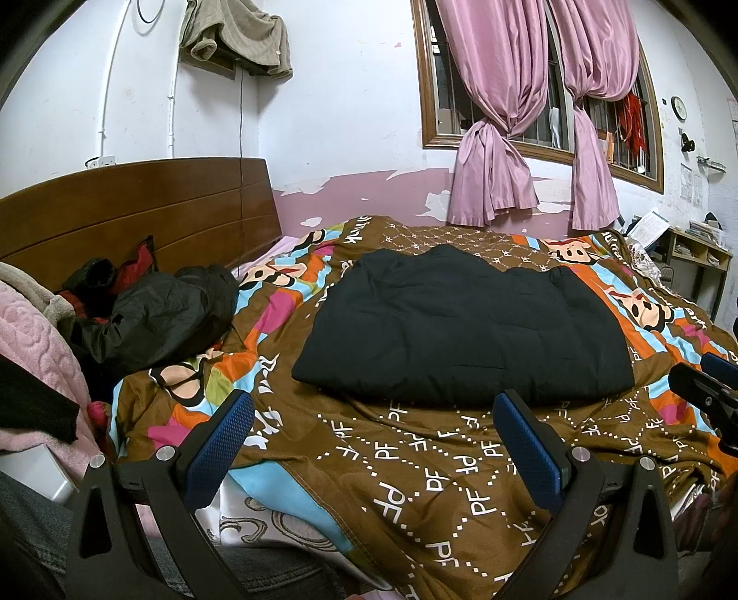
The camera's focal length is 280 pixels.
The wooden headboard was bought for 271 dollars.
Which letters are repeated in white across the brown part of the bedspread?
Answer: PF
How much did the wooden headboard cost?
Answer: 271 dollars
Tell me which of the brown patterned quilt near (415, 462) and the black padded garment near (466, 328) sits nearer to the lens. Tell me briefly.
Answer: I'd say the brown patterned quilt.
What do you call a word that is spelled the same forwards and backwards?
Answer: A palindrome
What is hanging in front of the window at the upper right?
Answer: Pink curtains
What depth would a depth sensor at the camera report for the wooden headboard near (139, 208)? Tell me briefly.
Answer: Around 57.5 centimetres.
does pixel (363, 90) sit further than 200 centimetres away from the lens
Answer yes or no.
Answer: No
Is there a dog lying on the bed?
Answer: No, there isn't.
